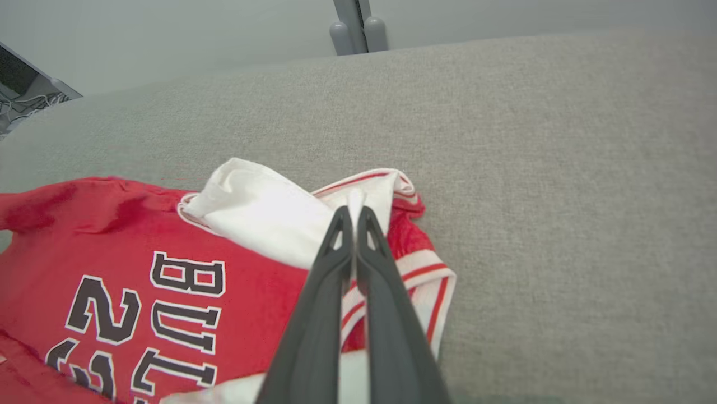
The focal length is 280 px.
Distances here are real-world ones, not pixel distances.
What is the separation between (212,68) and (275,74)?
1.571 ft

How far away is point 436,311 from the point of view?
15.1 cm

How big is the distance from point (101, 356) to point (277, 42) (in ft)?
1.935

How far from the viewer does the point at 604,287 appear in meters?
0.142

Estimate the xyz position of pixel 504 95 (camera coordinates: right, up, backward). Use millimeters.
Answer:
(117, 81, -213)

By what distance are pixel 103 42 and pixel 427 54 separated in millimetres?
837

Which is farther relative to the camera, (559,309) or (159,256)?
(159,256)

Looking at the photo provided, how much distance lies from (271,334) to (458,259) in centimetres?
12.1

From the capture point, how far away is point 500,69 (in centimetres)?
23.0

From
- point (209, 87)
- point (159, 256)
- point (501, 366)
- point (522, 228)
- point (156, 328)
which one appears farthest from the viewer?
point (209, 87)

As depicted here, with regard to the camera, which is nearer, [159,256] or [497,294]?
[497,294]

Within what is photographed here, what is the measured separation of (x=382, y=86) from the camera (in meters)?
0.251

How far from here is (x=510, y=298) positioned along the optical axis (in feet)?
0.489

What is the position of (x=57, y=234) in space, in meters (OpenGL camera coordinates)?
(-0.286, -0.035, -0.249)

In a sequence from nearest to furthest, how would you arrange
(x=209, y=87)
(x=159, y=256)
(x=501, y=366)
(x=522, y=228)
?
(x=501, y=366) < (x=522, y=228) < (x=159, y=256) < (x=209, y=87)

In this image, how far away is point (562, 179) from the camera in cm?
17.2

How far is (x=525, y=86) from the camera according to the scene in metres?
0.214

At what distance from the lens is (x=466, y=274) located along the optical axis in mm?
159

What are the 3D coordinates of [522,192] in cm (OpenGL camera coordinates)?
(10.6, 0.4, -17.4)

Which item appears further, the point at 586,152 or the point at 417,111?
the point at 417,111

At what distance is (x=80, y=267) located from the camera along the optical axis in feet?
0.748

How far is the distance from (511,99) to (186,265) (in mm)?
278

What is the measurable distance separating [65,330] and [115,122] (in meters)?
0.256
